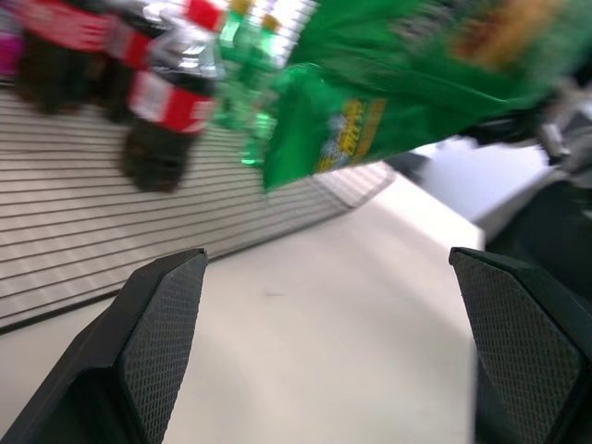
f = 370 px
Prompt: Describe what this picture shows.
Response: A gripper's two dark textured fingers frame a pale surface, with a shiny green packet and dark and green bottles on a slatted rack beyond.

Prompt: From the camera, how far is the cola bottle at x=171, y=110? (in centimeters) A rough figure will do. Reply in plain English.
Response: Its depth is about 27 cm.

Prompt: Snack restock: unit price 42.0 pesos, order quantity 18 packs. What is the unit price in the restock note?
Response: 42.0 pesos

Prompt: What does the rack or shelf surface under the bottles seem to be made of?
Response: Metal wire or bars

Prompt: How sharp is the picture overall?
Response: Much of the picture is blurry, especially the items near the top and the background.

